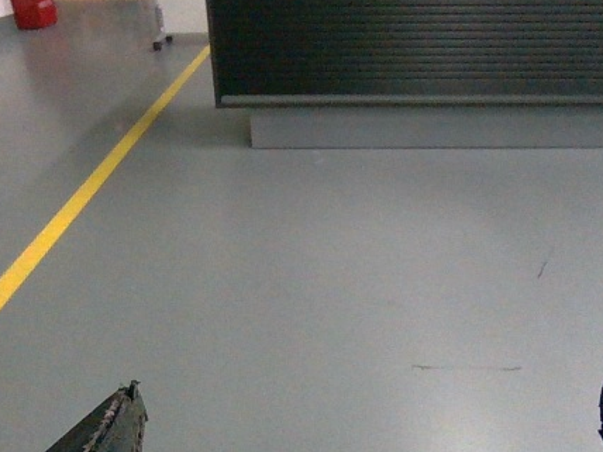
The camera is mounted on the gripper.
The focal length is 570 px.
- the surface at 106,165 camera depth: 1.77 m
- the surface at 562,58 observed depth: 1.62 m
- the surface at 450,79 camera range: 1.65 m
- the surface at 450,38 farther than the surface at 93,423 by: 1.52 m
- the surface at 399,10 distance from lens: 1.58 m
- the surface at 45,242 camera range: 1.34 m
